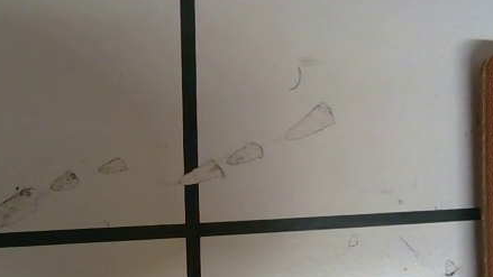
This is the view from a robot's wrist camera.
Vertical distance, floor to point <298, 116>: 0 inches
